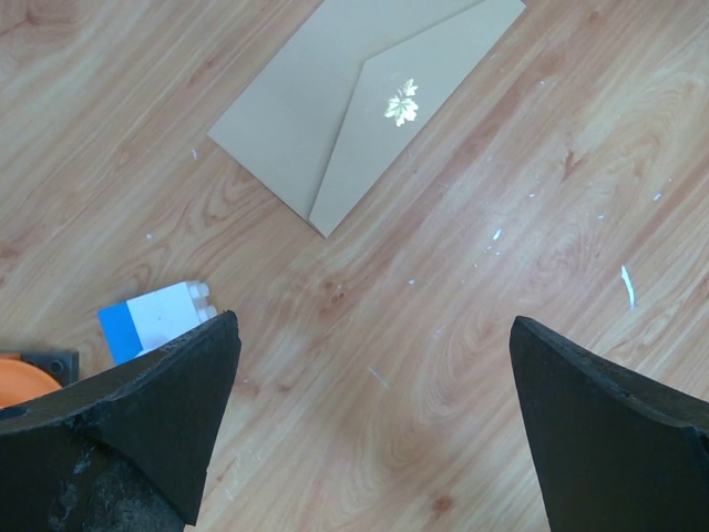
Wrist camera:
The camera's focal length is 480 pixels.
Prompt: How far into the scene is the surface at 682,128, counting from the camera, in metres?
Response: 0.343

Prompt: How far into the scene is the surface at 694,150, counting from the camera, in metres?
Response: 0.343

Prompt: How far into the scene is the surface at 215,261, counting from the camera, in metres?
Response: 0.336

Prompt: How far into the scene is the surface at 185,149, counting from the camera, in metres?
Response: 0.336

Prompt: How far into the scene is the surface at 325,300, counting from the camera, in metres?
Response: 0.337

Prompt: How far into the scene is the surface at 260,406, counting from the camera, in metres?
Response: 0.336

